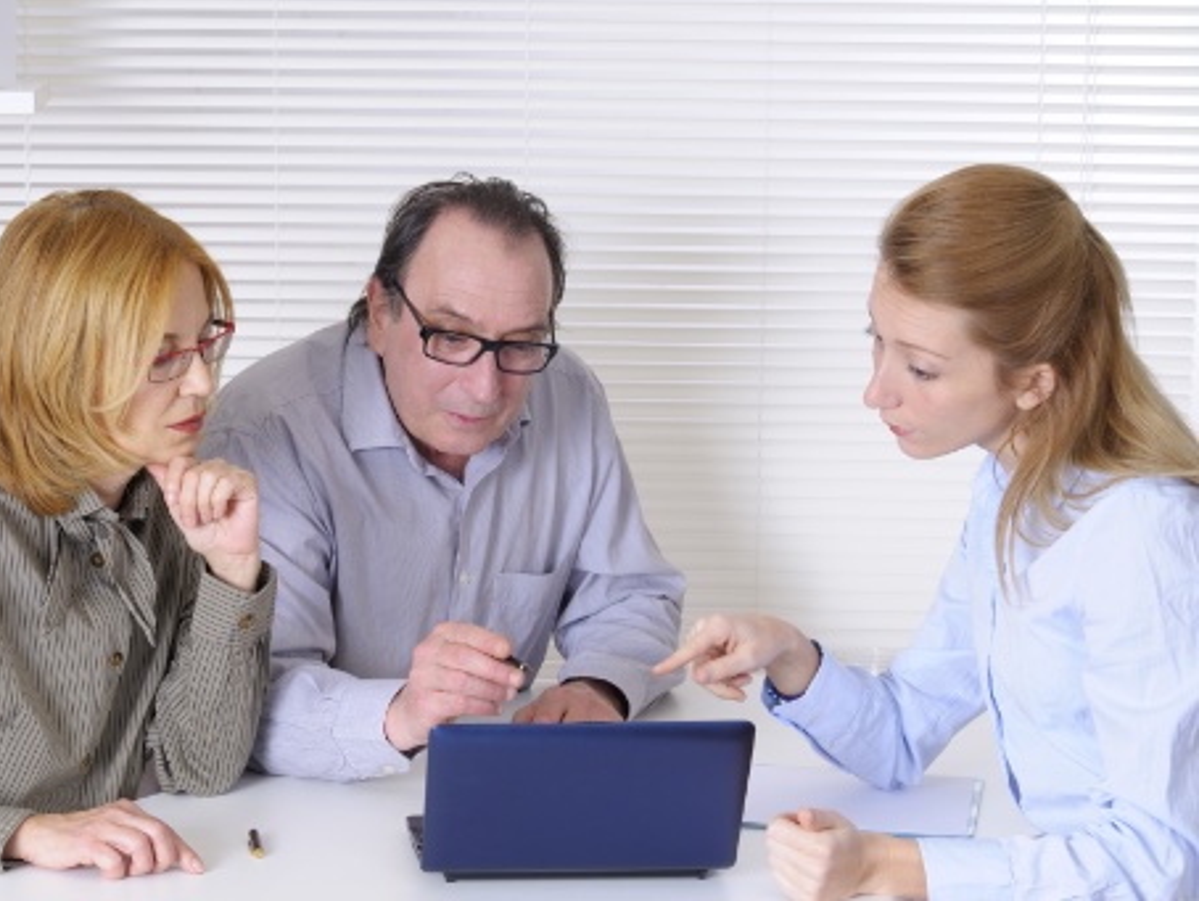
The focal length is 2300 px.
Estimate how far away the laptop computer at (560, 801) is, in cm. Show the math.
Endpoints: (408, 821), (743, 817)
Real span ≈ 29.4 cm
Apparent span = √((743 - 408)² + (821 - 817)²) = 335 px
Distance from the camera = focal length · real span / apparent span = 2300 · 29.4 / 335 = 201.9 cm
